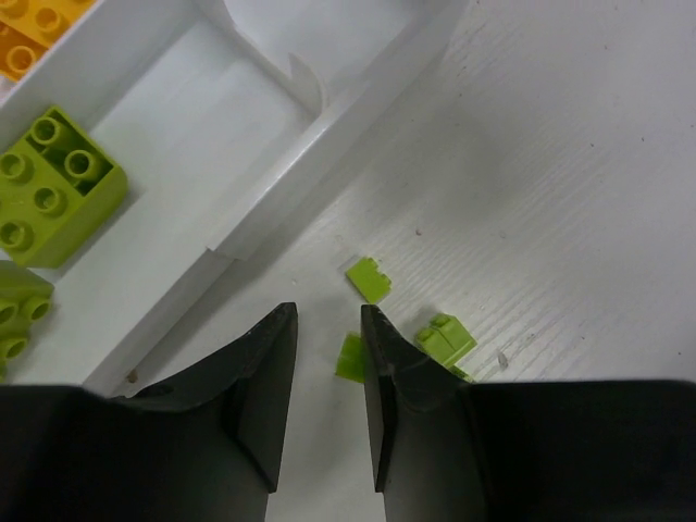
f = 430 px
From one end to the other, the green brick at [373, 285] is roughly 0.6 in.
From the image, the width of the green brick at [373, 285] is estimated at 0.4 in.
